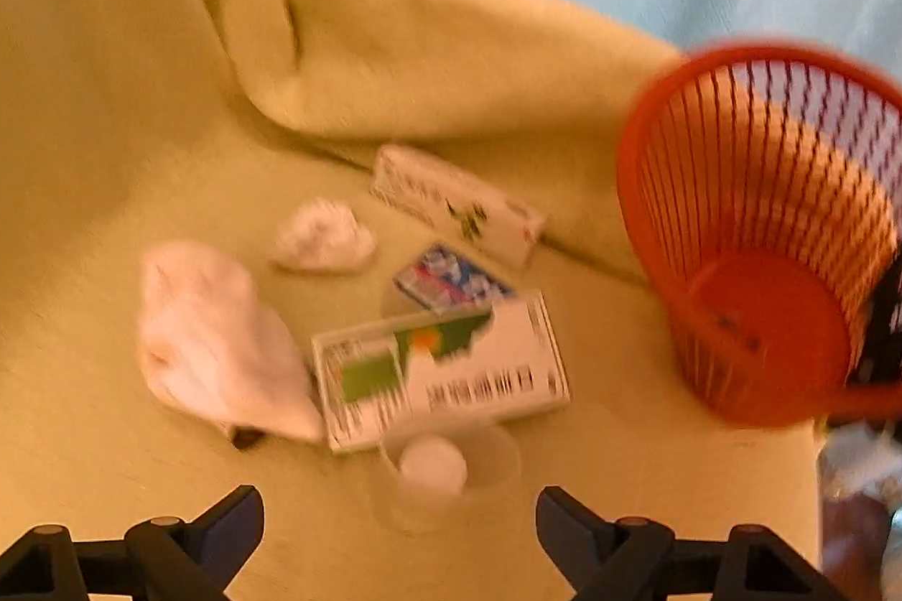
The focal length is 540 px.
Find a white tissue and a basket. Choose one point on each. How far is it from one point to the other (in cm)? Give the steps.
White tissue: pixel (321, 238), depth ≈ 29.7 cm
Basket: pixel (775, 172), depth ≈ 25.3 cm
Offset across the image ≈ 27.6 cm
Depth offset = 29.7 - 25.3 = 4.4 cm
Straight-line distance = √(offset across the image² + depth offset²) = √(27.6² + 4.4²) = 27.9 cm
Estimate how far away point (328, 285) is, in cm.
30.0
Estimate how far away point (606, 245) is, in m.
0.336
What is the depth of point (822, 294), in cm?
28.5
